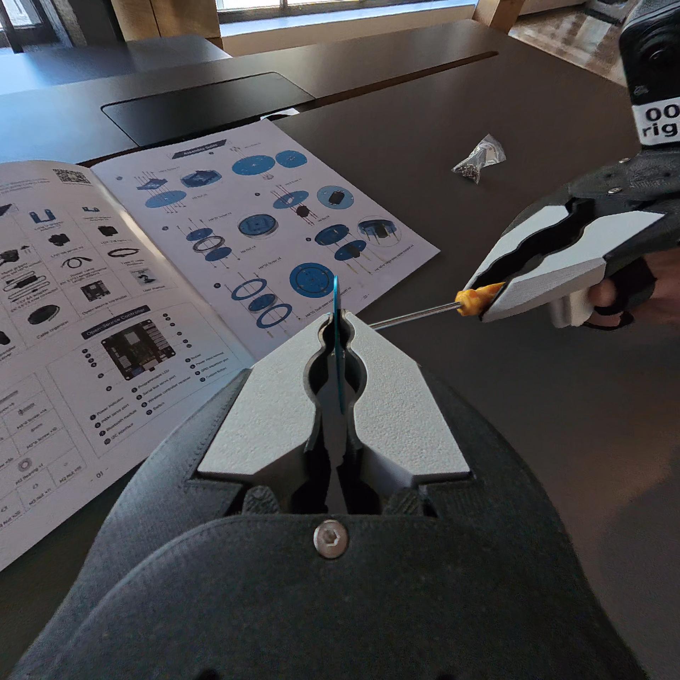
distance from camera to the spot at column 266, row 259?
approximately 253 millimeters
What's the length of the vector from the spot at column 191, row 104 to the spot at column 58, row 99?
approximately 140 millimeters
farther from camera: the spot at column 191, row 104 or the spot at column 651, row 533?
the spot at column 191, row 104
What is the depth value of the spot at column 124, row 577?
approximately 49 millimeters
